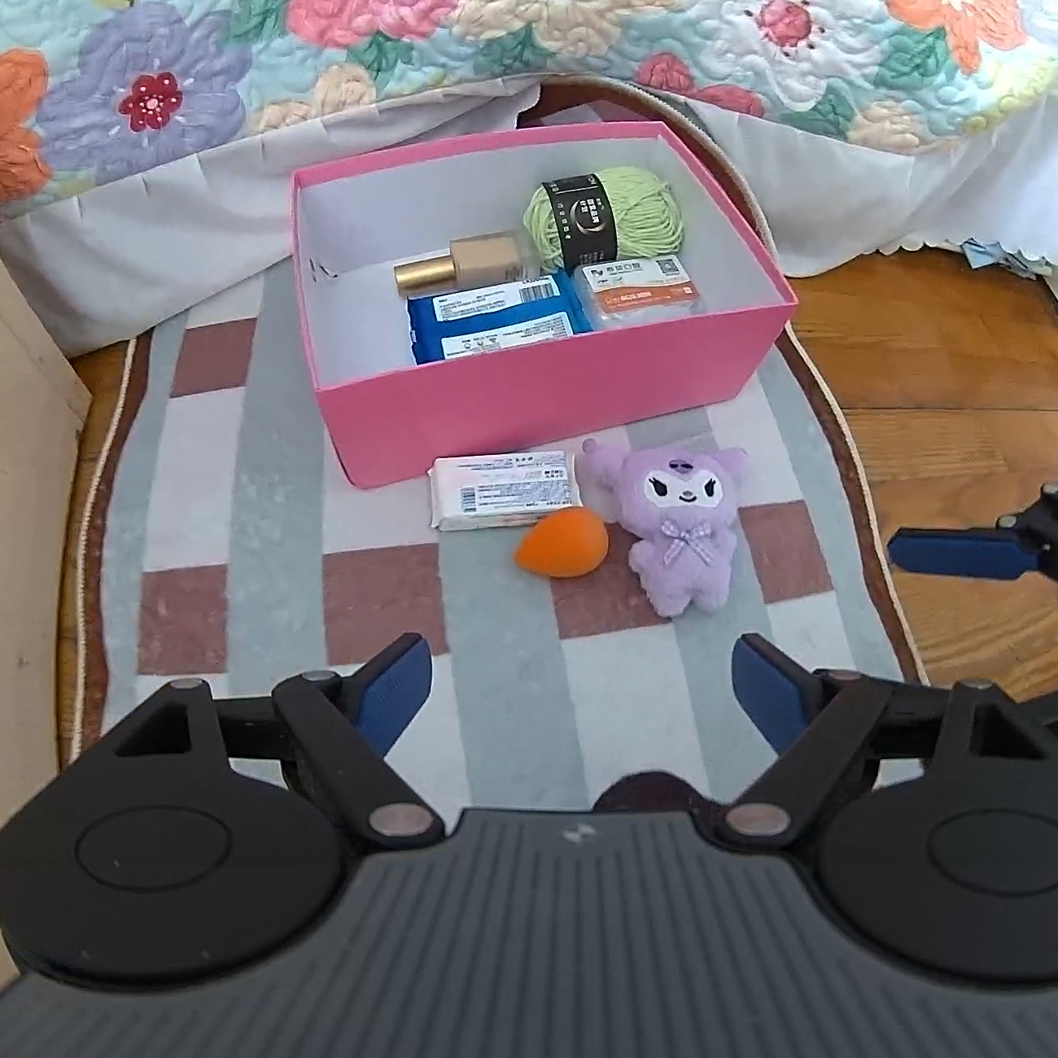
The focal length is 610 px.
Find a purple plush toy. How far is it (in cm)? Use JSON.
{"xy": [680, 522], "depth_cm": 35.8}
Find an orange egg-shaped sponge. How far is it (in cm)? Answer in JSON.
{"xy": [562, 546], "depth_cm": 34.3}
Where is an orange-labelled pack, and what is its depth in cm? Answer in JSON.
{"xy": [640, 294], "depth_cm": 42.9}
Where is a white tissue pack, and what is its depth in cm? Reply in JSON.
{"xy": [501, 489], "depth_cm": 36.2}
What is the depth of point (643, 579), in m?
0.36
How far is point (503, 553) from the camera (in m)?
0.37
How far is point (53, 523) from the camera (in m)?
0.30
